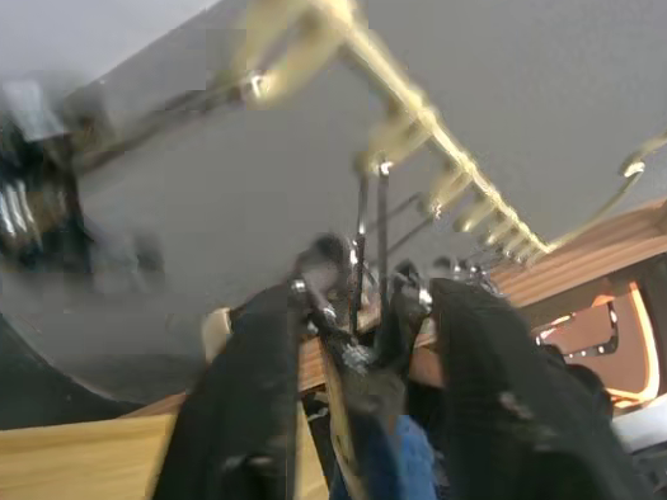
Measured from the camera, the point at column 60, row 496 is 25.8 centimetres away.
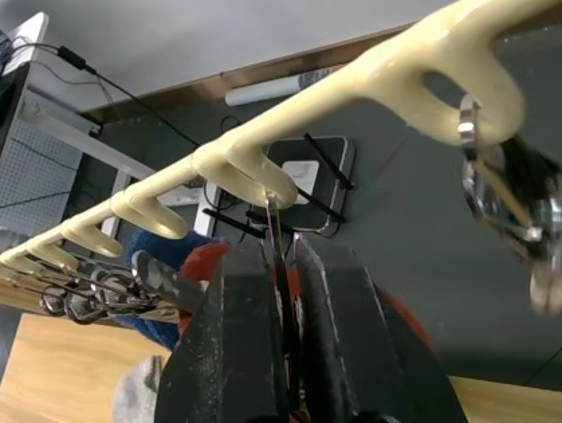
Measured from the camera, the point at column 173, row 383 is 6.6 centimetres away.
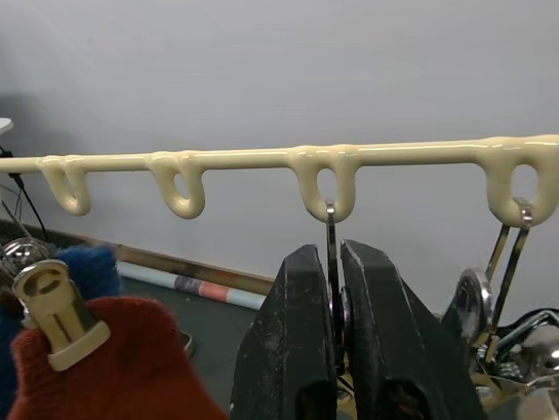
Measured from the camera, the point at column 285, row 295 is 7.6 centimetres away.
